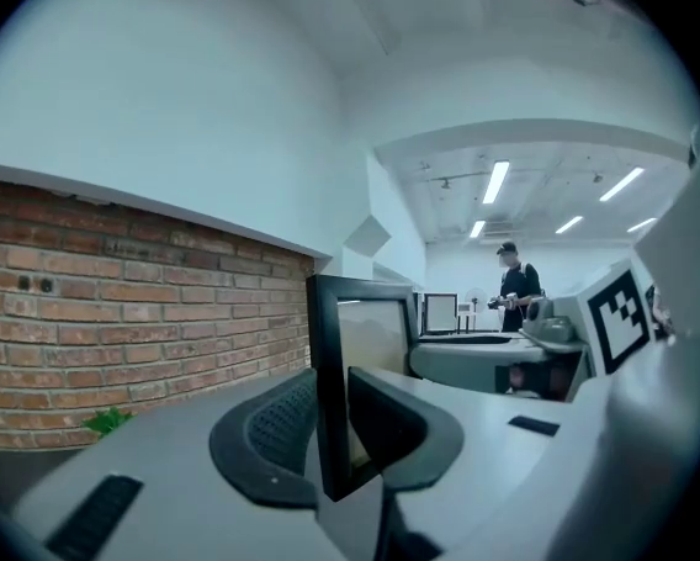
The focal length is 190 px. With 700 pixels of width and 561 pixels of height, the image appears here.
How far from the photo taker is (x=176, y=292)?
0.43 meters

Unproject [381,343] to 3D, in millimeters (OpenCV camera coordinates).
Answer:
(23, 45, 130)

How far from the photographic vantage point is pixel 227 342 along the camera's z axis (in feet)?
1.89

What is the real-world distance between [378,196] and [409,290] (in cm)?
102.6

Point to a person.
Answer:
(515, 285)

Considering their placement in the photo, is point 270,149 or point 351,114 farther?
point 351,114

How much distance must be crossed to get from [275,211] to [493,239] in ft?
17.77

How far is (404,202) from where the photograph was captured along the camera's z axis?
2968mm

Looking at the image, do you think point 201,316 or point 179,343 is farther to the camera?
point 201,316

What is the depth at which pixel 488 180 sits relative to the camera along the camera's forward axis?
2372mm

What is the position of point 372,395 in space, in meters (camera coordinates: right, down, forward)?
(0.012, 0.057, 0.084)

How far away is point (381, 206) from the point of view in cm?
106.8

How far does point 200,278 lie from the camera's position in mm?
502

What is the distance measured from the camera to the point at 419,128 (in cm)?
90.5

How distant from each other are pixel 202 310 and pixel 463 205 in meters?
4.37

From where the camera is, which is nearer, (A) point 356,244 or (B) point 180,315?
(B) point 180,315

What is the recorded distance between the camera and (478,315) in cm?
443.6

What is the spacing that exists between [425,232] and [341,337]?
16.688 feet
